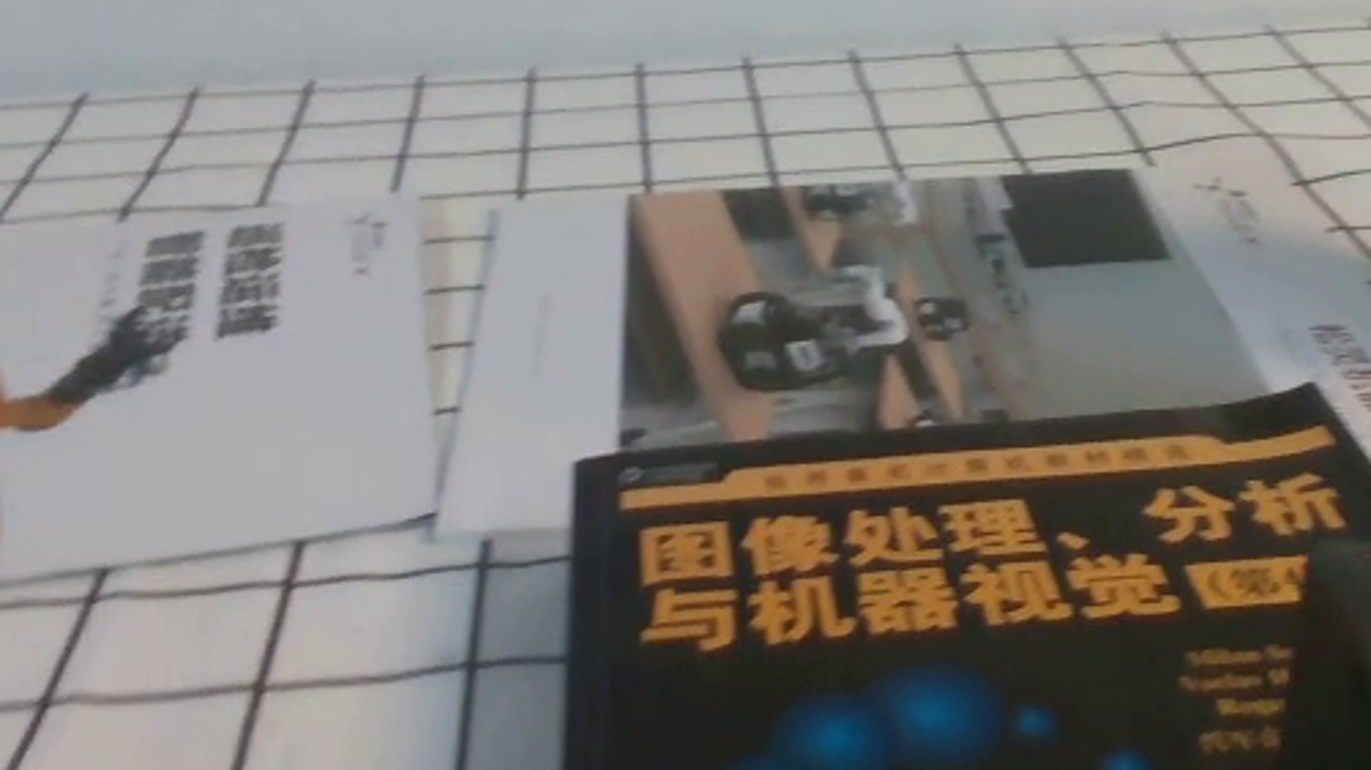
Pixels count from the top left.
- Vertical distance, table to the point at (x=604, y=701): 3 centimetres
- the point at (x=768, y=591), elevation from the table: 3 centimetres
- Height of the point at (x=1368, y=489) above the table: 4 centimetres
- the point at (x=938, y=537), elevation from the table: 3 centimetres
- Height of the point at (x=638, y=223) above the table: 0 centimetres
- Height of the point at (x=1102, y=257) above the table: 0 centimetres
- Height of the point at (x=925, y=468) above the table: 3 centimetres
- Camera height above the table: 26 centimetres
